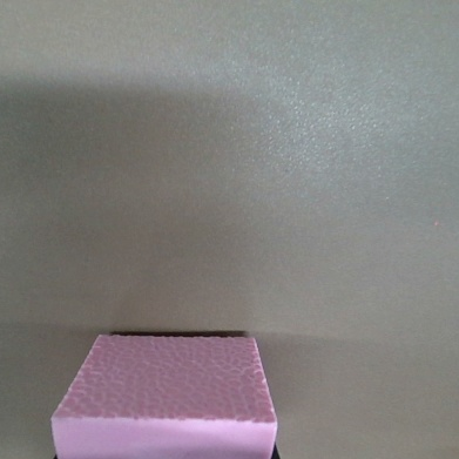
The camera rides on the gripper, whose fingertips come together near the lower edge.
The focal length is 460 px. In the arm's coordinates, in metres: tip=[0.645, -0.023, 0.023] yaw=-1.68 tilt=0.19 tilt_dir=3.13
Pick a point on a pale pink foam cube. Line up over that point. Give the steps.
Pale pink foam cube: pixel (164, 423)
Spot straight below the gripper: (170, 448)
Gap right in the image ≈ 0.001 m
Gap up in the image ≈ 0.035 m
Image right, in the arm's axes = (cos(yaw), sin(yaw)) = (cos(-1.68), sin(-1.68)) = (-0.109, -0.994)
Image up, in the arm's axes = (-sin(yaw), cos(yaw)) = (0.994, -0.109)
Move = gap right · image right + gap up · image up = 0.001 · (-0.109, -0.994) + 0.035 · (0.994, -0.109) = (0.035, -0.005) m
Goal = tip + move = (0.645, -0.023) + (0.035, -0.005) = (0.680, -0.028) m
Distance to move = √(0.035² + (-0.005)²) = 0.035 m
Lined up before the move (within 0.02 m)? 0.035 ≥ 0.02, so no
